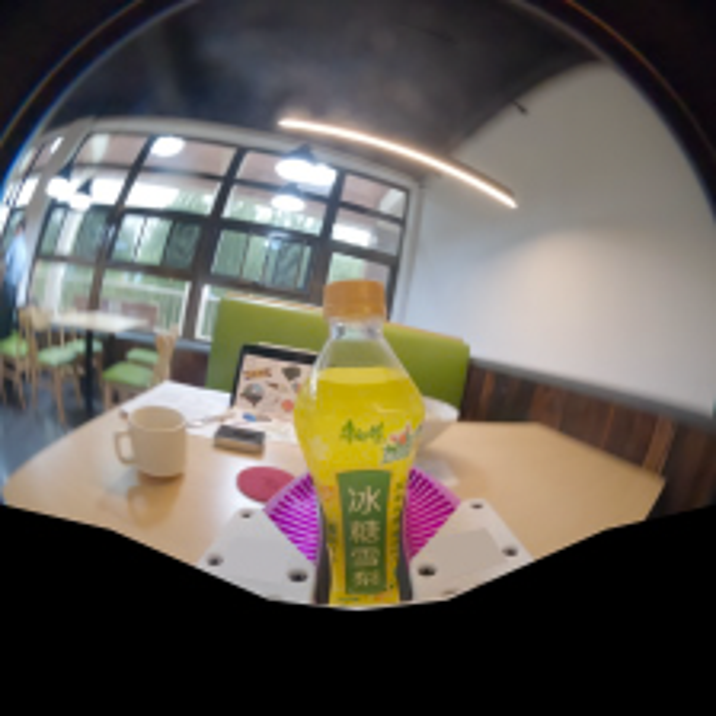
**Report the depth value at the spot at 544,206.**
The camera sees the spot at 544,206 at a depth of 3.6 feet.

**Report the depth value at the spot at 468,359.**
The camera sees the spot at 468,359 at a depth of 5.0 feet.

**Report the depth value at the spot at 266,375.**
The camera sees the spot at 266,375 at a depth of 2.2 feet.

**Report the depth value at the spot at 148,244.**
The camera sees the spot at 148,244 at a depth of 7.2 feet.

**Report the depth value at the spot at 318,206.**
The camera sees the spot at 318,206 at a depth of 9.2 feet.

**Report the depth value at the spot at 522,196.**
The camera sees the spot at 522,196 at a depth of 4.2 feet.

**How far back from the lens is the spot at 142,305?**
The depth of the spot at 142,305 is 7.6 feet.

